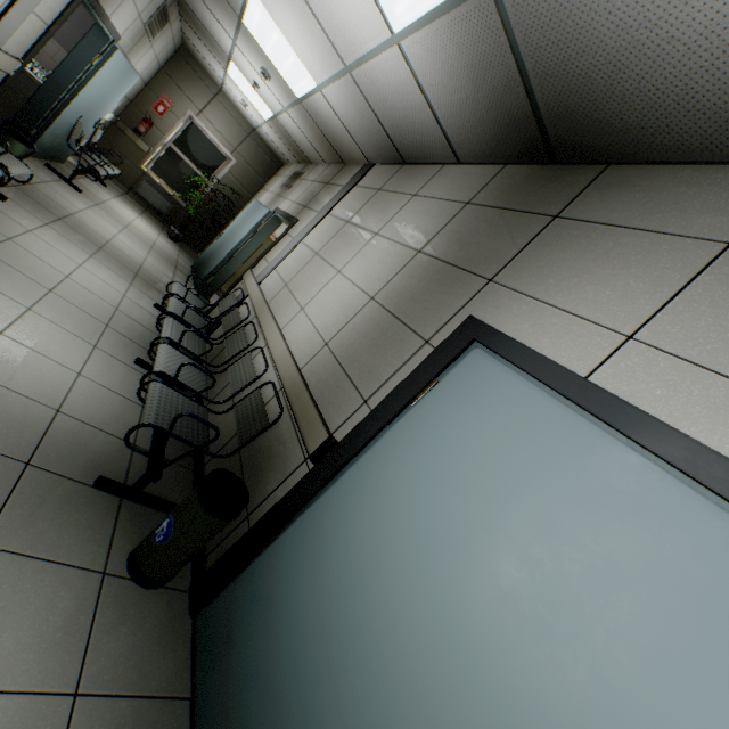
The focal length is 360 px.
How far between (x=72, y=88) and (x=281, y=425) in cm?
606

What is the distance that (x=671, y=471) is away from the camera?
107cm

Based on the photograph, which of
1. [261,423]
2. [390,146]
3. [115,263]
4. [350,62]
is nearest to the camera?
[261,423]

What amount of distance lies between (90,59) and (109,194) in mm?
2923

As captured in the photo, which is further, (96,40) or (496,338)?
(96,40)

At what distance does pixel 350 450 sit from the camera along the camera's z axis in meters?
1.91

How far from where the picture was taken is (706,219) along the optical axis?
4.76ft

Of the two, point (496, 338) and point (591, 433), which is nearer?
point (591, 433)

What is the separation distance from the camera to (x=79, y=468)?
211 centimetres

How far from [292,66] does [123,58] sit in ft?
10.2

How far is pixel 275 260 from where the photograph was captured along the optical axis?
4840 mm

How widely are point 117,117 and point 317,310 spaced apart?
8.31 metres

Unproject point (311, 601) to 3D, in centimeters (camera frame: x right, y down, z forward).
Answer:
(-22, 101, 155)

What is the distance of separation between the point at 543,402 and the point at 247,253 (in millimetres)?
6512

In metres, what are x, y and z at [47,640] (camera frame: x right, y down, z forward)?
(-1.24, 1.08, 1.43)

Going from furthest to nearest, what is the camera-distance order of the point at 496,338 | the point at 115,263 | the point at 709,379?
the point at 115,263 → the point at 496,338 → the point at 709,379

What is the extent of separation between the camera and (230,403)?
3.21 meters

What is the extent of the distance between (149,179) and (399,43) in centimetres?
844

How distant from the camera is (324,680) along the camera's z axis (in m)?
1.33

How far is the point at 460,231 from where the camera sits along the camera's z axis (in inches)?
98.5

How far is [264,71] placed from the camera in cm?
502

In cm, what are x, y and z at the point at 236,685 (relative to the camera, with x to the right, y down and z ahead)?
(-54, 136, 154)

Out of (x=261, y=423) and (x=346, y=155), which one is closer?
(x=261, y=423)
